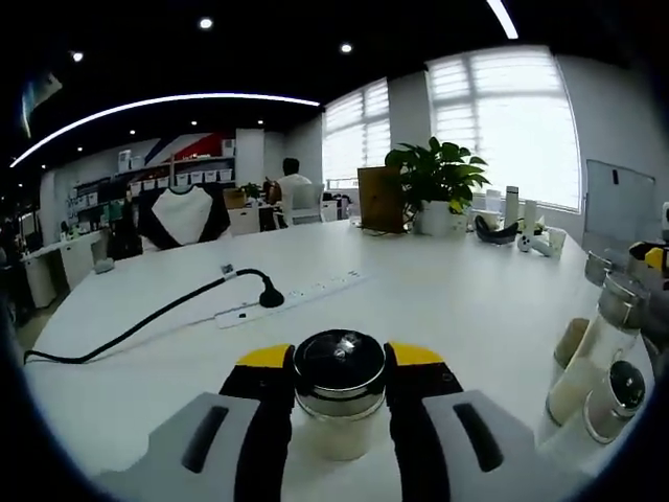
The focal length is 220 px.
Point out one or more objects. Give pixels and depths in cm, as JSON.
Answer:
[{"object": "small seasoning bottle", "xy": [337, 403], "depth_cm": 7.7}, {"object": "white table", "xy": [450, 303], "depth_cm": 29.0}, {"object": "potted plant", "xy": [434, 194], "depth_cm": 71.1}, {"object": "white power strip", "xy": [287, 298], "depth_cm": 32.3}]

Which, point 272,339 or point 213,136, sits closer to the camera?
point 272,339

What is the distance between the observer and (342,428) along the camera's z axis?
11.9cm

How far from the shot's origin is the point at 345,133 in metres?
3.418

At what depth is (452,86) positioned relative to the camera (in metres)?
1.778

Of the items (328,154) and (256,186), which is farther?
(328,154)

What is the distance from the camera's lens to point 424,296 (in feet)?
1.042

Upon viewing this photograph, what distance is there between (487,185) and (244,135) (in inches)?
186.34

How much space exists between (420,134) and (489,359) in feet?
8.819

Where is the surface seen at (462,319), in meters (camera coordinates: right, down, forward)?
(0.158, 0.093, 0.246)

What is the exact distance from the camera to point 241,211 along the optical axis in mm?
2389

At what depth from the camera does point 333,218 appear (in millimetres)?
3036

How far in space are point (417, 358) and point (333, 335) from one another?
0.048 meters

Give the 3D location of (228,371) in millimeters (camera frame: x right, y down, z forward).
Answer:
(-110, 120, 168)

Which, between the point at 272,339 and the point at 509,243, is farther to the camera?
the point at 509,243

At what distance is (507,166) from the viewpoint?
159.1 cm

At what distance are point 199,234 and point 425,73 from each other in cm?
290.3

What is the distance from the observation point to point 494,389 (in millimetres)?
129
